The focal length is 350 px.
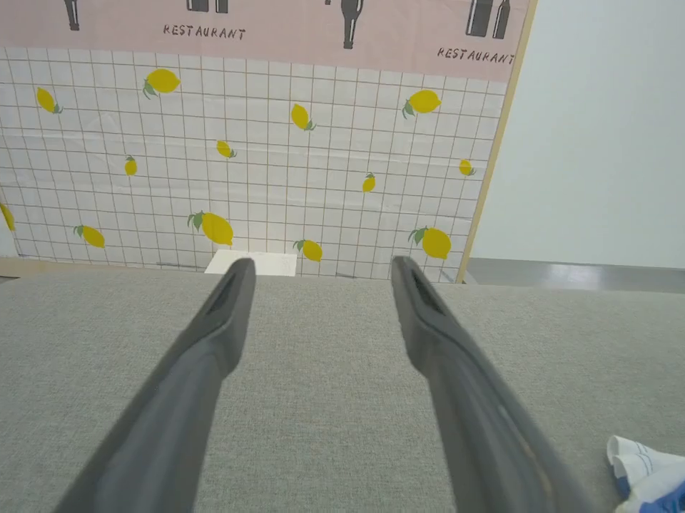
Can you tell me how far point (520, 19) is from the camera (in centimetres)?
73.9

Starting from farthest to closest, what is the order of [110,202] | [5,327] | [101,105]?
1. [110,202]
2. [101,105]
3. [5,327]

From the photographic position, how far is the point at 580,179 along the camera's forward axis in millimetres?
1111

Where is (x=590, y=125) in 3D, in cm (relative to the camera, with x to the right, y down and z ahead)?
(71.0, -37.8, 103.6)

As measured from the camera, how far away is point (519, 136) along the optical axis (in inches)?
40.66

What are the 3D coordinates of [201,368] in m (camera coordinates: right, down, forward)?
(-0.030, 0.023, 0.071)

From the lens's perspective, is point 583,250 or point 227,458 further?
point 583,250

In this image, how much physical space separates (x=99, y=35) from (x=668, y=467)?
1.032m

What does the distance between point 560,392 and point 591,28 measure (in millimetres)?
1051

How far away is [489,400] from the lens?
0.220 ft

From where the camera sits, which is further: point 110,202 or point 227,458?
point 110,202

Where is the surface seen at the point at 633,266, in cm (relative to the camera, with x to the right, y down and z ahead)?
(101.5, 3.5, 128.5)

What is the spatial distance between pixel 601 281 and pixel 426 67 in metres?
1.016

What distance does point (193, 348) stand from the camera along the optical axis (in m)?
0.073

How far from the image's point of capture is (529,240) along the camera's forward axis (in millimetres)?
1195

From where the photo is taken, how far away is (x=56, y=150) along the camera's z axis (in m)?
0.757

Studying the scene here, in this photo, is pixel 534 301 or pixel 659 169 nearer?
pixel 534 301

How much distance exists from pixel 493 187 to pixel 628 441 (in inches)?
37.22

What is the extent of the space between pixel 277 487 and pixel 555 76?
1161mm

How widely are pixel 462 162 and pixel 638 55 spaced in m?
0.609

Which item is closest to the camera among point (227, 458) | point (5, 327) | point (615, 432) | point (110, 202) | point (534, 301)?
point (227, 458)

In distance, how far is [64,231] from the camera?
858 mm

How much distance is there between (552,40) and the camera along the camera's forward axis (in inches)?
36.34
